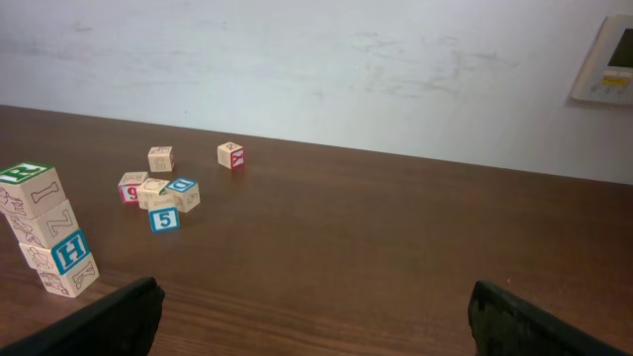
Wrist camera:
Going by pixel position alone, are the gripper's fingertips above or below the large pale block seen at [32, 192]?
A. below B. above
A
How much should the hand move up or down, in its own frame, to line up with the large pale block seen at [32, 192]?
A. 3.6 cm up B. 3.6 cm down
B
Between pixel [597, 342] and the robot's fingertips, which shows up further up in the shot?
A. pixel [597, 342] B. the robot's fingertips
B
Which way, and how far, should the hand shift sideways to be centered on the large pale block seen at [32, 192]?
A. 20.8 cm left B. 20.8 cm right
A
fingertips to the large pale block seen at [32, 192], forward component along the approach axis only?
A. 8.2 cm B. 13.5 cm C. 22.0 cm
B
